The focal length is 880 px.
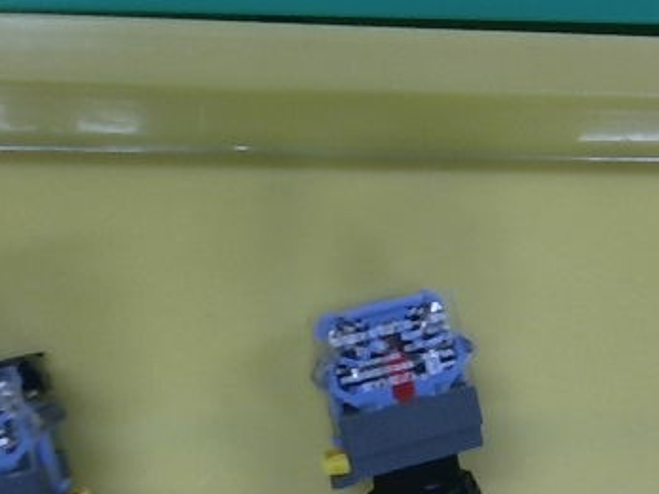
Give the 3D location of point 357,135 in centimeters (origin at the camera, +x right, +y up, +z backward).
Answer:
(0.7, 2.7, -21.4)

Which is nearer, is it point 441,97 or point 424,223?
point 441,97

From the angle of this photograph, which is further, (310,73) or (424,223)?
(424,223)

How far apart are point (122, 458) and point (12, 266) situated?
0.180ft

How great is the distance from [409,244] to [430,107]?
3.9 cm

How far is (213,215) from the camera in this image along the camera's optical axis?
0.728 ft

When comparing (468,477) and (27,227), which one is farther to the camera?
(27,227)

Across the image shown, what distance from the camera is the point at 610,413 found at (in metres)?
0.229

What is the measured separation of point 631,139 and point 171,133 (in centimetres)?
11.2

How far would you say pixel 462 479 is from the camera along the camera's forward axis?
0.196 m

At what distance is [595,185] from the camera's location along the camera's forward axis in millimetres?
227

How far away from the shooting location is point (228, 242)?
0.222m

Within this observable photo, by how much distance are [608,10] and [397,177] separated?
6.3 cm

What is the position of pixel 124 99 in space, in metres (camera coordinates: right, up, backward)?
(-0.045, 0.032, -0.199)

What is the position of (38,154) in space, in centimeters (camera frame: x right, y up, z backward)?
(-7.0, 2.2, -21.9)

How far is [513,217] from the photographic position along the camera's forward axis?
0.226m

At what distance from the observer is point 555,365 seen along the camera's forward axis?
0.746ft

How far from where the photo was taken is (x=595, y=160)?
226 mm

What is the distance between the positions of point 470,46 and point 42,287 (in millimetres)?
118

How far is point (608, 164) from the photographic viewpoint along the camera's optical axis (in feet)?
0.744

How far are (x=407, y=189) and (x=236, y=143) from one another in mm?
44
